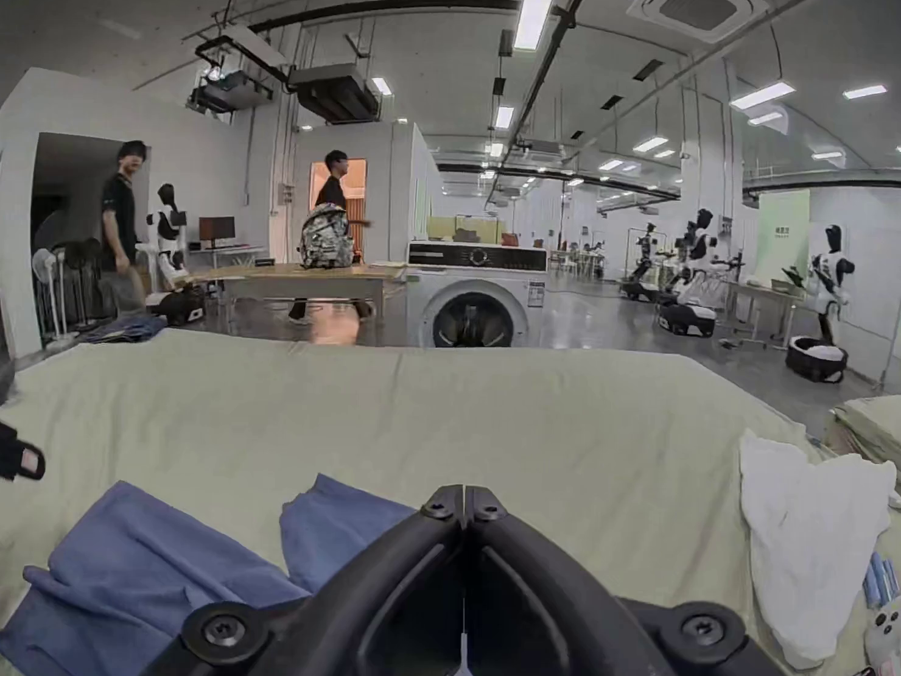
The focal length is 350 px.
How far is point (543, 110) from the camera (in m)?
7.518
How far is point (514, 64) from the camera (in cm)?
624.9
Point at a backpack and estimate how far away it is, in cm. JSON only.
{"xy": [326, 244], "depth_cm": 133.1}
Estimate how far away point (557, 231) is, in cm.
736.0
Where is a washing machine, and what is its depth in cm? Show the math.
Pixel: (469, 293)
Edge pixels: (406, 293), (544, 297)
Apparent size = sqrt((544 - 406)^2 + (297 - 293)^2) = 138 px
Physical size: about 58.3 cm
Depth = focal length * physical size / apparent size = 350 * 58.3 / 138 = 147.9 cm
